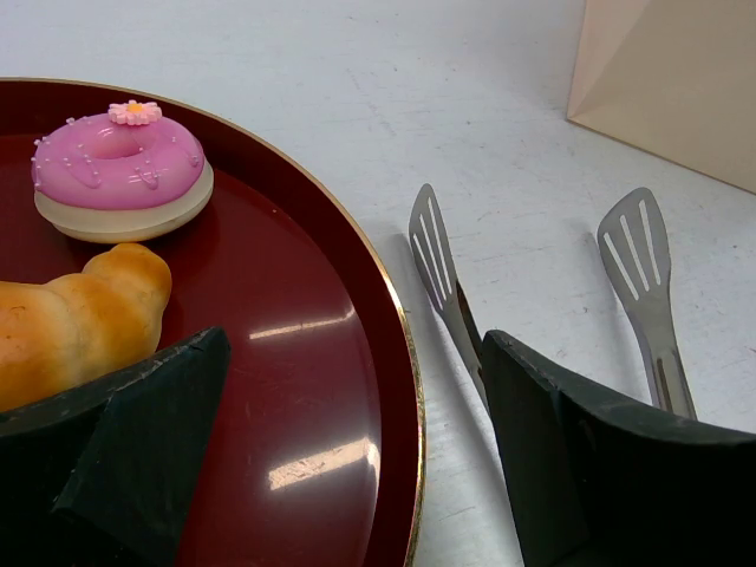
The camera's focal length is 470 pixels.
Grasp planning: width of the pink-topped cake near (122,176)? 2.6 inches
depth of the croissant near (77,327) 5.4 inches
